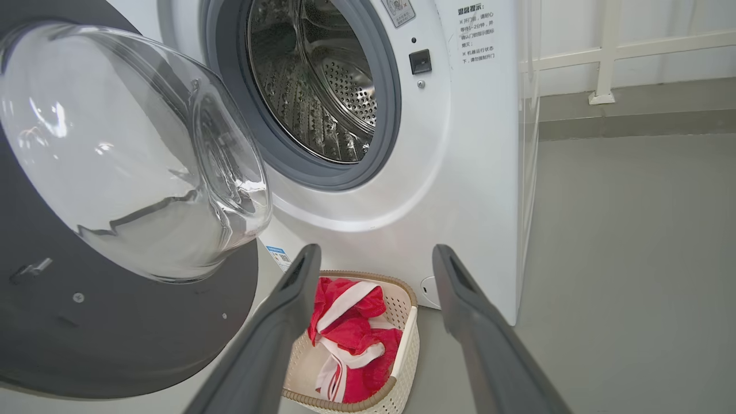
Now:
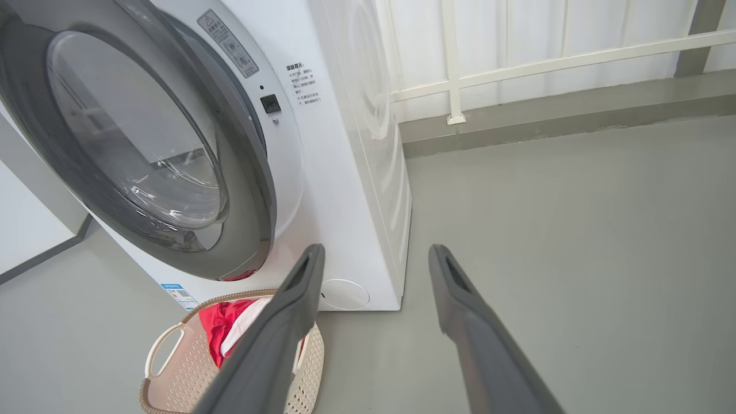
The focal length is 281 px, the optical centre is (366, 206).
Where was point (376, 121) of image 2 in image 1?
[532, 90]
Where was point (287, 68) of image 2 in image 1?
[459, 11]
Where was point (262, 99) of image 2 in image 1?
[411, 55]
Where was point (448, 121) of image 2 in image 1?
[591, 99]
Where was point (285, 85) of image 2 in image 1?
[449, 36]
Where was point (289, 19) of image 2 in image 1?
out of view
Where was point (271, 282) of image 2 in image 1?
[372, 266]
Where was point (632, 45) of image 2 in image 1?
out of view
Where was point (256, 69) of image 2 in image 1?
[412, 15]
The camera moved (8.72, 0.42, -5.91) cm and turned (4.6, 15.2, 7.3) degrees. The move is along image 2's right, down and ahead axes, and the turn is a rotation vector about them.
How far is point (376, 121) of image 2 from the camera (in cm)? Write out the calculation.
Same point in image 1: (532, 90)
Lens distortion: small
With the camera's turn undone = (532, 90) rotated by (-4.6, -15.2, -7.3) degrees = (428, 113)
Shift in x = 428 - 376 = 52 px
Pixels from centre = 428 - 366 = 62 px
Depth = (focal length × move right - pixels from centre × move ahead) / shift = (281 × 8.72 - 62 × (-5.91)) / 52 = (2450.32 - (-366.42)) / 52 = 2816.74 / 52 = 54.2 cm
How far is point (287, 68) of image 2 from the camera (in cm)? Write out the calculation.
Same point in image 1: (459, 11)
Lens distortion: small
With the camera's turn undone = (459, 11) rotated by (-4.6, -15.2, -7.3) degrees = (357, 44)
Shift in x = 357 - 287 = 70 px
Pixels from centre = 357 - 366 = -9 px
Depth = (focal length × move right - pixels from centre × move ahead) / shift = (281 × 8.72 - (-9) × (-5.91)) / 70 = (2450.32 - 53.19) / 70 = 2397.13 / 70 = 34.2 cm
